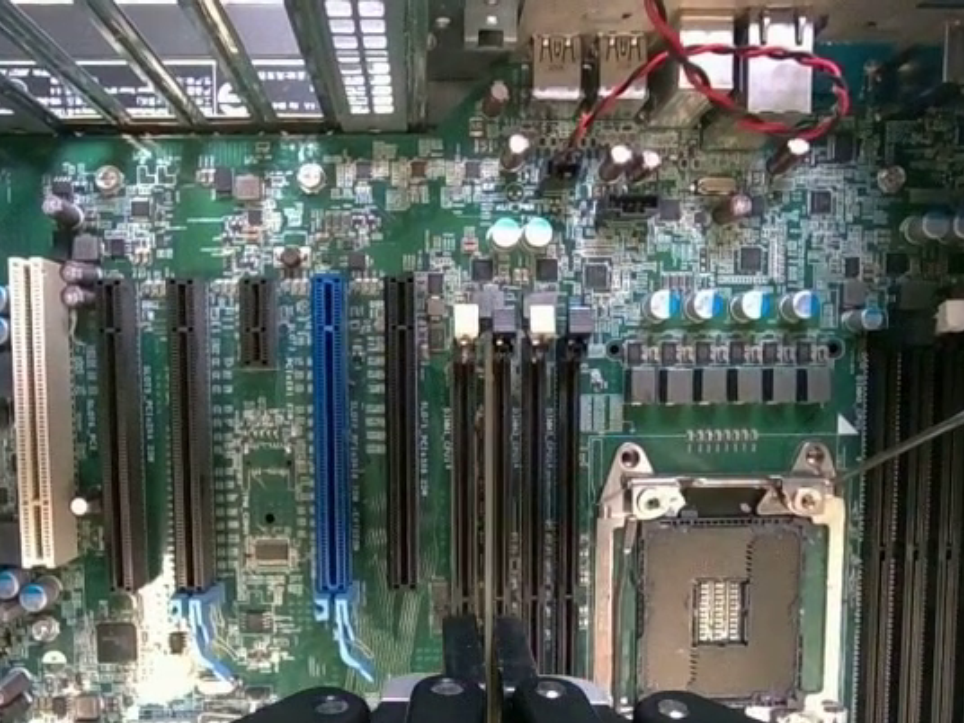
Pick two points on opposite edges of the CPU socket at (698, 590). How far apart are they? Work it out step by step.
Actual size ≈ 7.8 cm
Edges: (592, 590), (842, 590)
Size in the image = 842 − 592 = 250 px
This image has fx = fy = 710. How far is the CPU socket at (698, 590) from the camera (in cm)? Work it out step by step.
Depth = focal length × actual size / size in the image = 710 × 7.8 / 250 = 22.2 cm
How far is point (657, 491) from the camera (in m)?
0.209
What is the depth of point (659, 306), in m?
0.203
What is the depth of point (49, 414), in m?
0.197
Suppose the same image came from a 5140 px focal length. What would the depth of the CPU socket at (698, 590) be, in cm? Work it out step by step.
Depth = focal length × actual size / size in the image = 5140 × 7.8 / 250 = 160.4 cm
